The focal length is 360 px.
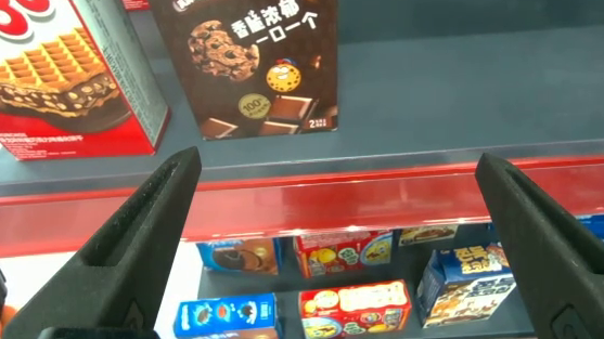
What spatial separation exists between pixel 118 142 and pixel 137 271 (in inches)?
6.44

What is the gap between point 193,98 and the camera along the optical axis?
20.6cm

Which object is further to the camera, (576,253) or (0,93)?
(0,93)

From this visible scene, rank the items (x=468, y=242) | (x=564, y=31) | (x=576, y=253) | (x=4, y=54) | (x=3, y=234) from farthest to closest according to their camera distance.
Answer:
(x=468, y=242) → (x=564, y=31) → (x=3, y=234) → (x=4, y=54) → (x=576, y=253)

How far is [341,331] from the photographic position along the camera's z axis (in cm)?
47.0

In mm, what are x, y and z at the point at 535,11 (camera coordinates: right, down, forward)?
(206, -140, 311)

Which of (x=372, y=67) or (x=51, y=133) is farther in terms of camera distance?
(x=372, y=67)

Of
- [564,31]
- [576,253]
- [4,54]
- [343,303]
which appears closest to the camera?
[576,253]

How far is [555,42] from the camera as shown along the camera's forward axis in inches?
11.04

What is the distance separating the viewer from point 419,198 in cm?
21.4

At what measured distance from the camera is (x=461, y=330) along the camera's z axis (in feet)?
1.565

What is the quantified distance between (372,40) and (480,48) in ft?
0.281

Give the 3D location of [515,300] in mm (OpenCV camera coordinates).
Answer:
(308, 189, 495)

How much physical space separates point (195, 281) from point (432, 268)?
358 mm

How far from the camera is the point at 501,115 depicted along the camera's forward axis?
232mm

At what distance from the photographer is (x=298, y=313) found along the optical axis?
511 mm

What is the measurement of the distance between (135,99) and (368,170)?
0.143m

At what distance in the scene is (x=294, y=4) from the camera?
170mm

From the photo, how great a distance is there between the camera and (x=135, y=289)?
0.081 meters

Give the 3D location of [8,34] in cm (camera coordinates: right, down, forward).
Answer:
(-13.7, -6.3, 17.0)

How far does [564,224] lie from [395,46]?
0.231m

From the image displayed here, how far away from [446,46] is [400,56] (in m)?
0.041

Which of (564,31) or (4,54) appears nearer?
(4,54)
